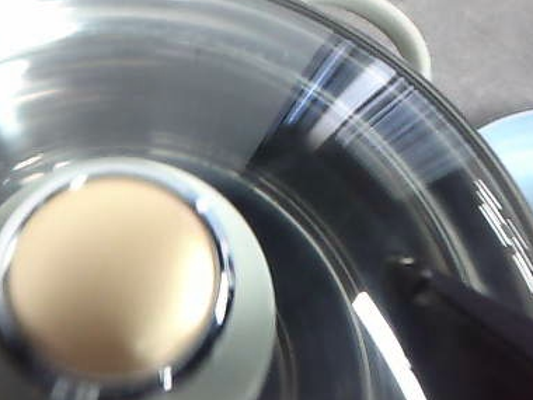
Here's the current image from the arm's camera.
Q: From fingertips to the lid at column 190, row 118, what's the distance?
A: 111 mm
